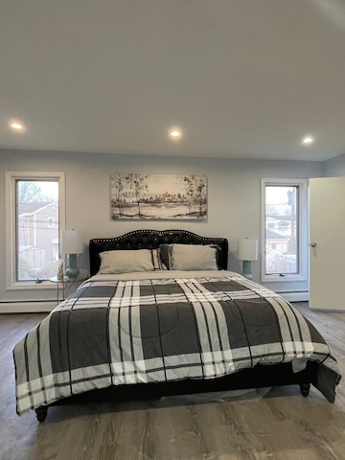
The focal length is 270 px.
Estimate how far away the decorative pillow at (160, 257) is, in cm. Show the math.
Endpoints: (161, 245), (161, 270)
Physical size ~ 33.8 cm
Size in the image = 270 - 245 = 25 px
Depth = focal length * physical size / size in the image = 270 * 33.8 / 25 = 365.0 cm
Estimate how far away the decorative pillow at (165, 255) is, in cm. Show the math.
Endpoints: (166, 244), (164, 268)
Physical size ~ 34.3 cm
Size in the image = sqrt((166 - 164)**2 + (268 - 244)**2) = 24 px
Depth = focal length * physical size / size in the image = 270 * 34.3 / 24 = 385.9 cm
